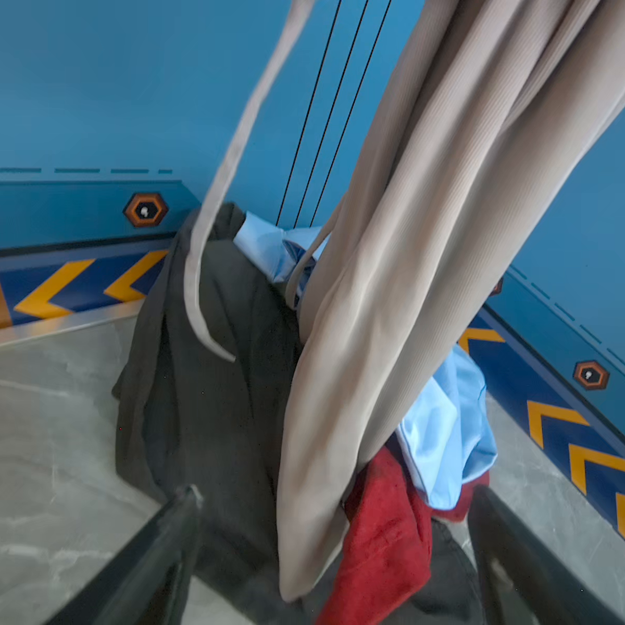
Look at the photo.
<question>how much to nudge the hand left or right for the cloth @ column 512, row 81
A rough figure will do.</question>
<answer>6 cm to the right</answer>
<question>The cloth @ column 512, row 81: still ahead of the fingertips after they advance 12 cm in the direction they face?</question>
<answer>No</answer>
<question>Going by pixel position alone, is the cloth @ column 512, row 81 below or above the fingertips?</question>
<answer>Above</answer>
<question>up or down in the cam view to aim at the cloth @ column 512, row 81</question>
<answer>Up</answer>
